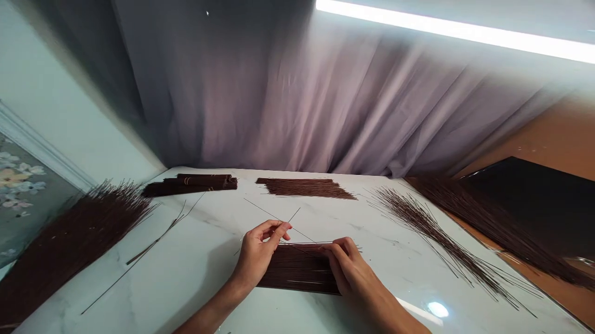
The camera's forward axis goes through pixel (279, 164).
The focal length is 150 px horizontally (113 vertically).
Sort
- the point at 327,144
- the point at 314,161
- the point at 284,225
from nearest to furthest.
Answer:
the point at 284,225
the point at 327,144
the point at 314,161

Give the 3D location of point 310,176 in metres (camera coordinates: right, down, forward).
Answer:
(0.130, 0.069, 0.610)

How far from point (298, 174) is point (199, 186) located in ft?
1.262

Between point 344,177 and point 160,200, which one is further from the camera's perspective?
point 344,177

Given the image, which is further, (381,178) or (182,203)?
(381,178)

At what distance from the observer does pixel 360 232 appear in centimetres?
37.5

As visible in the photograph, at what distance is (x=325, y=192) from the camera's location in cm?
52.0

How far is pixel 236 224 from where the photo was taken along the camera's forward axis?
38.7 cm

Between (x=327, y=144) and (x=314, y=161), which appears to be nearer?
(x=327, y=144)

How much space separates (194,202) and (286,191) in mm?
302

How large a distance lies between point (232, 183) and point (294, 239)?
308mm

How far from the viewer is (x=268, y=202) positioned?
1.518 ft

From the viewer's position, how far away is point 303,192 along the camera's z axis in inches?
20.39

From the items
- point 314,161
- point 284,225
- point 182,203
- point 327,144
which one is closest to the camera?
point 284,225

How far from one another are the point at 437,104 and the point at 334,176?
0.409 meters

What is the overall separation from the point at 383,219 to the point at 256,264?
37.5 centimetres

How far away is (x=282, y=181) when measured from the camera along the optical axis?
1.885ft

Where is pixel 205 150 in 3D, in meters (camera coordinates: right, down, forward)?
(-0.297, -0.070, 0.583)

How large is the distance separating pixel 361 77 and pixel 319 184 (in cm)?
44.9

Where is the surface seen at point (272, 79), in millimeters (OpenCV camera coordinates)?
(-19, -305, 395)

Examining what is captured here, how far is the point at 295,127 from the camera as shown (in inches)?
19.11

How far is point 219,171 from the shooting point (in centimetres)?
65.0

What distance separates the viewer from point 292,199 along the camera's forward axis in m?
0.482
